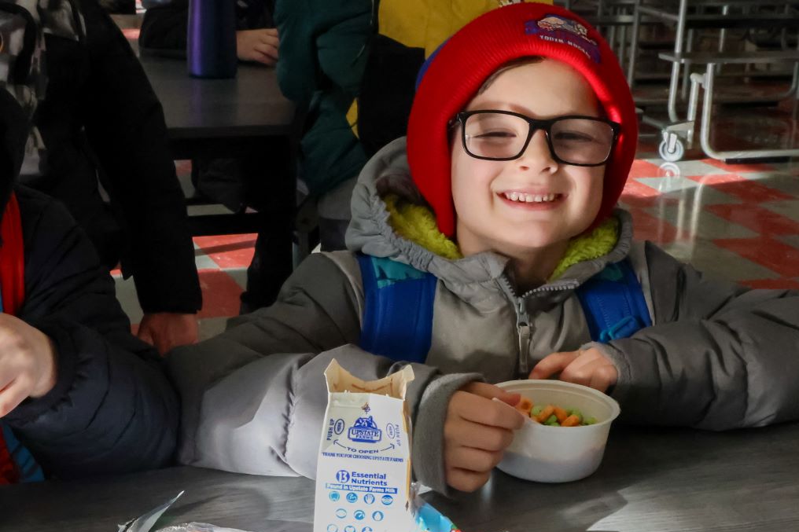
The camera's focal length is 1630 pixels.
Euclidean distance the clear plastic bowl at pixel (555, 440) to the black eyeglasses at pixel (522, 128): 0.35 m
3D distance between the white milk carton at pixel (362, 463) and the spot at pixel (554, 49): 0.49 m
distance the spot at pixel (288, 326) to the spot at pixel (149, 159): 0.41 m
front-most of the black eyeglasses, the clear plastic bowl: the clear plastic bowl
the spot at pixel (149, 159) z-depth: 1.62 m
